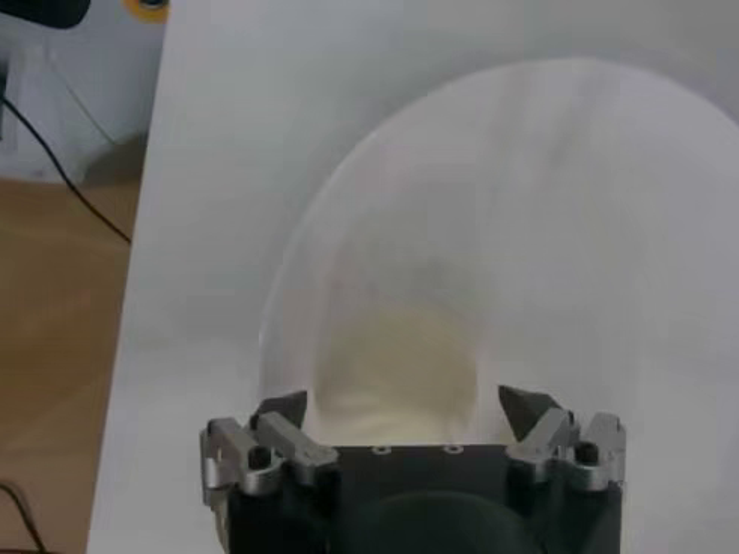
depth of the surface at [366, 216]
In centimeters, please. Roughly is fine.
It's 24 centimeters away.

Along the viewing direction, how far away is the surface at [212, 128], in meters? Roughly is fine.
It's 0.24 meters away.

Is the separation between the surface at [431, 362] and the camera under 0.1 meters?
No.

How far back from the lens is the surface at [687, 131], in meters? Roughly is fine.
0.25 meters or so.

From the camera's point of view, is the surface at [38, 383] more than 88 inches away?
No.

